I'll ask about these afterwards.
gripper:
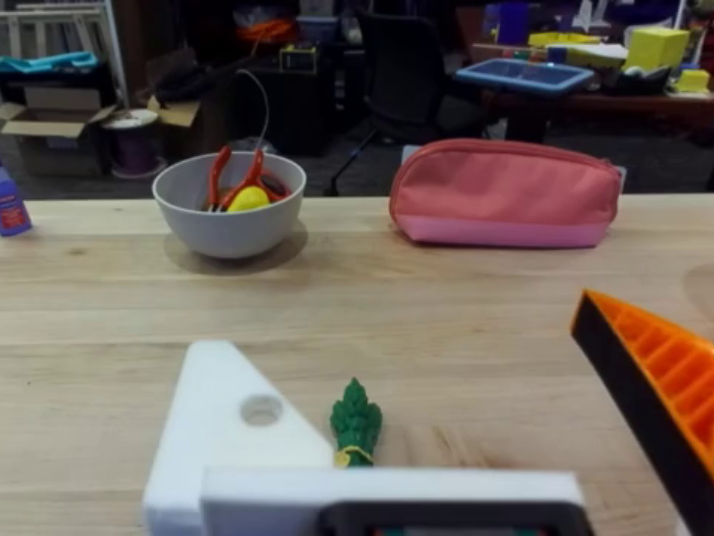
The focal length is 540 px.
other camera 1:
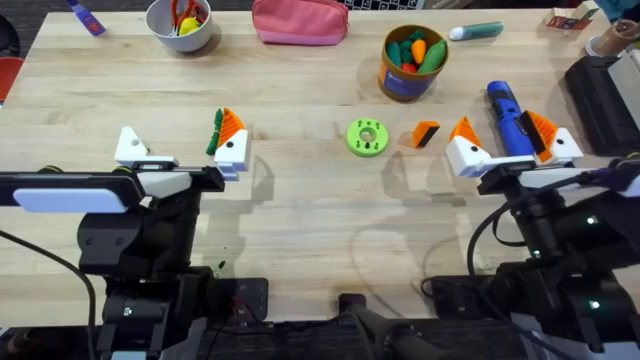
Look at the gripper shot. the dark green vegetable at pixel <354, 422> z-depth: 14.0 in
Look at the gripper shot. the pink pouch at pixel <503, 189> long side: 9.2 in
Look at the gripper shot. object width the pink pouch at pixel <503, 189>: 4.3 in
